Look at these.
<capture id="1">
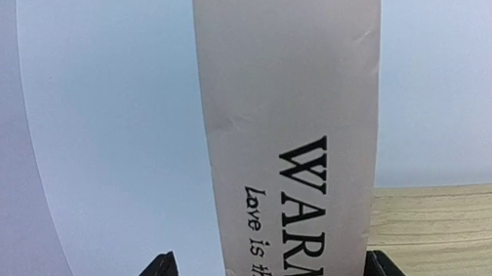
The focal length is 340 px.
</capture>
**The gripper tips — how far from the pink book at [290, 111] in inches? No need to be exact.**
2

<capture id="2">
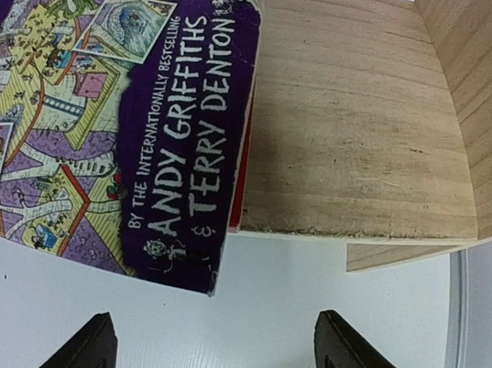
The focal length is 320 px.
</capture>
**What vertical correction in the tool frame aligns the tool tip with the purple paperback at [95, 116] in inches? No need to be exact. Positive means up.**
+2

